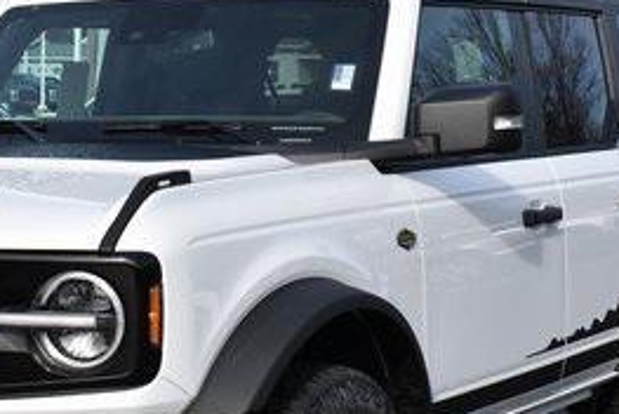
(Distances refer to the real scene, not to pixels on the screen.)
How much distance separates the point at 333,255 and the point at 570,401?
190 cm

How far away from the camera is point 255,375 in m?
4.05

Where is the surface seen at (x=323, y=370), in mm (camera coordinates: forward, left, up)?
(4471, -35, -401)

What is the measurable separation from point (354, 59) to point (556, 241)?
102cm

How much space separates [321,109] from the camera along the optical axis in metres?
5.20

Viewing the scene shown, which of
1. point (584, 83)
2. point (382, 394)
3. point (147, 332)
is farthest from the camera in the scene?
point (584, 83)

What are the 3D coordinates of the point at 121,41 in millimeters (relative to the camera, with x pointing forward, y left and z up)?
(5632, 581, 512)

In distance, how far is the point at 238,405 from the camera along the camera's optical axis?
4006mm

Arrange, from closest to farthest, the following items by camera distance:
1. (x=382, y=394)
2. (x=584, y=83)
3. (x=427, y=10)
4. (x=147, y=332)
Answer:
(x=147, y=332) → (x=382, y=394) → (x=427, y=10) → (x=584, y=83)

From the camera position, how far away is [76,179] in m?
4.39

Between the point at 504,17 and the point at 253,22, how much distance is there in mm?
950

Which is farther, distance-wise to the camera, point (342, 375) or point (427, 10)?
point (427, 10)

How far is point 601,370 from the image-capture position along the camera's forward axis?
6.32 m

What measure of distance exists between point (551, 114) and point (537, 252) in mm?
660

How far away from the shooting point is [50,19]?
5914 mm

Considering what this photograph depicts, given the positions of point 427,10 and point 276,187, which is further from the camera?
point 427,10

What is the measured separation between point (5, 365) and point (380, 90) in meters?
1.67

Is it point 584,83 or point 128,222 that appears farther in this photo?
point 584,83

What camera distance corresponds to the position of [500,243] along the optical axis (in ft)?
17.9

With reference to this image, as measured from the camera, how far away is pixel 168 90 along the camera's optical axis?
17.9ft

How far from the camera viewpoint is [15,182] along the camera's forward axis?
174 inches

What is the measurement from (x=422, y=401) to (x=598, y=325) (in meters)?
1.44

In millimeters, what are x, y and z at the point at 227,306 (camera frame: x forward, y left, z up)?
(4113, 186, -226)
